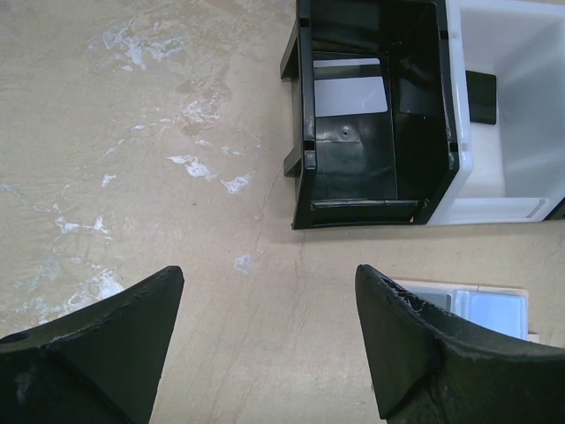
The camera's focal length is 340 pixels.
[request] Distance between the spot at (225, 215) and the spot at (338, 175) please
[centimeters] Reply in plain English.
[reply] The Euclidean distance from the spot at (225, 215) to the spot at (338, 175) measures 10.9 cm.
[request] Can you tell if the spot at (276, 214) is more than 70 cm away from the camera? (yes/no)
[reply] no
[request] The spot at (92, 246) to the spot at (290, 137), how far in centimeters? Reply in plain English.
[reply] From the spot at (92, 246) to the spot at (290, 137) it is 19.2 cm.
